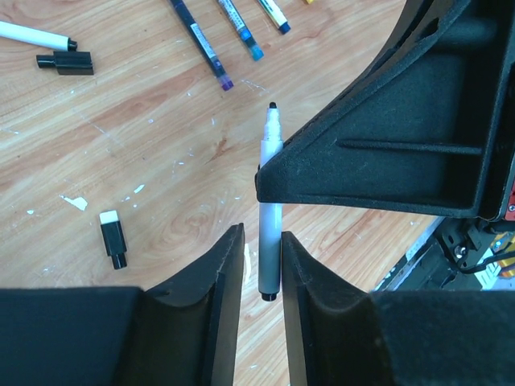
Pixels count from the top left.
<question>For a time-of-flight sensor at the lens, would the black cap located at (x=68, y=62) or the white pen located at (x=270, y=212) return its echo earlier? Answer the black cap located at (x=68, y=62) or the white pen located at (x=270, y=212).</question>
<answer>The white pen</answer>
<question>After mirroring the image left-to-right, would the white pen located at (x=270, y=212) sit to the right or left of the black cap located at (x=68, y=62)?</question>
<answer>Left</answer>
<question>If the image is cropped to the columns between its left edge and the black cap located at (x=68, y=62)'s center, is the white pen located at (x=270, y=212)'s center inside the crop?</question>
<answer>No</answer>
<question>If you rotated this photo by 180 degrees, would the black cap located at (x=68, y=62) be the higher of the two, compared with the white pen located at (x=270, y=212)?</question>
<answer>No</answer>
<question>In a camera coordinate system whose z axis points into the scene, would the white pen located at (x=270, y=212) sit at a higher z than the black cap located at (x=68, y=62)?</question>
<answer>No</answer>
